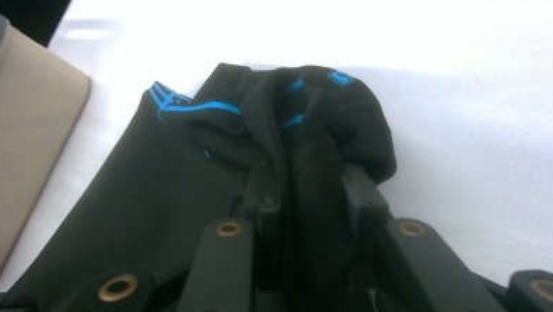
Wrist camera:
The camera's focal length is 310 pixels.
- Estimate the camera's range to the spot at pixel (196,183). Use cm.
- 15.2cm
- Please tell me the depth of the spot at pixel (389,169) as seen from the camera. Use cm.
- 9.7cm
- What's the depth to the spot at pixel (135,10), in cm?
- 32.0cm
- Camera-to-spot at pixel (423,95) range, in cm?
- 14.6cm
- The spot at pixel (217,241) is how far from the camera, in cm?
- 6.5cm
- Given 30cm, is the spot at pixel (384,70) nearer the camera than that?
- yes
